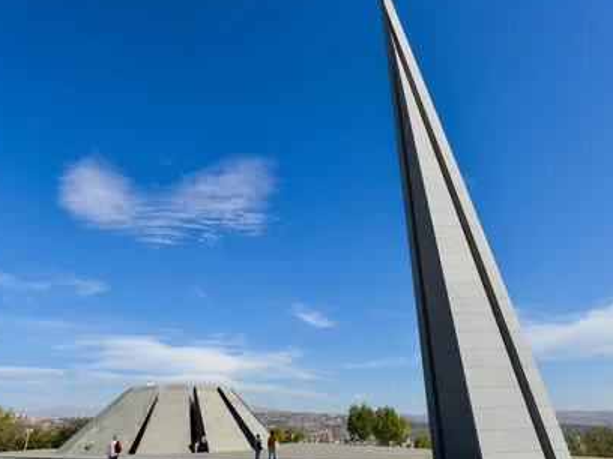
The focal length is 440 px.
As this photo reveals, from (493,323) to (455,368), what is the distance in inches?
105

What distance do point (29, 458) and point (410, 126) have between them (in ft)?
113

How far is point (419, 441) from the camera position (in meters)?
49.2

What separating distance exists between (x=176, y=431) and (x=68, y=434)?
127ft

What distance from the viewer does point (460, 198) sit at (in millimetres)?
21771

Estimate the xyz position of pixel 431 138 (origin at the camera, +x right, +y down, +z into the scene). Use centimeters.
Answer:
(670, -492, 2365)

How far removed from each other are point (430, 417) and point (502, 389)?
12.1 ft

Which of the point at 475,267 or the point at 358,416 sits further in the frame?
the point at 358,416

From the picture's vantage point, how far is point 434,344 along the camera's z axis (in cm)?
1960

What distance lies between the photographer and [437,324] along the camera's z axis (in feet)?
63.9

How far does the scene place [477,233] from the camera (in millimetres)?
20888

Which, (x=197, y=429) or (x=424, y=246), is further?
(x=197, y=429)

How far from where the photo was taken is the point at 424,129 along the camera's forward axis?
78.2 feet

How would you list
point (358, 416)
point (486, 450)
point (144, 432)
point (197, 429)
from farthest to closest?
point (358, 416), point (197, 429), point (144, 432), point (486, 450)

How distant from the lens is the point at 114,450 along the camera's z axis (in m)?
18.6

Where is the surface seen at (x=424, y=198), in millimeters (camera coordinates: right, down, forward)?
(5673, -1535, 21415)

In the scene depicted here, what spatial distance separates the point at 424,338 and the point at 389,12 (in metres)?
19.9

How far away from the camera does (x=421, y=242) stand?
21.6 meters

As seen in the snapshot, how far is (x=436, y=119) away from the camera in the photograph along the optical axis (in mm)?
24326

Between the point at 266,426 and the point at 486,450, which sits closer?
the point at 486,450

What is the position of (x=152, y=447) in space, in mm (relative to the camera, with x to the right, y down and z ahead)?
(-12578, 17729, 35815)

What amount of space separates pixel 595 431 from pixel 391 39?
58796 mm

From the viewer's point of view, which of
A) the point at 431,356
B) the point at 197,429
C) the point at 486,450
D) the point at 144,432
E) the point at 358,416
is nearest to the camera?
the point at 486,450
